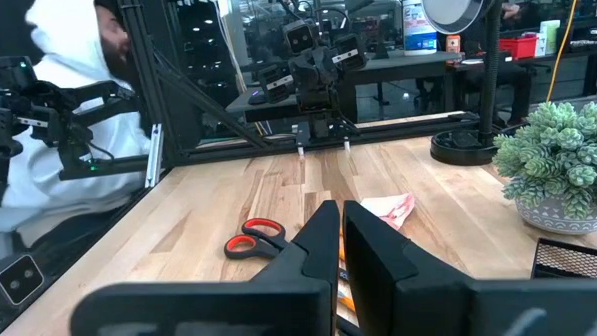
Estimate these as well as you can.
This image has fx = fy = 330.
To face the scissors head-on, the arm should shift in its camera frame down.
In the left-right direction, the scissors are displaced from the claw by 72 mm left.
Ignoring sideways offset, the scissors are ahead of the fingertips along the tool axis by 239 mm.
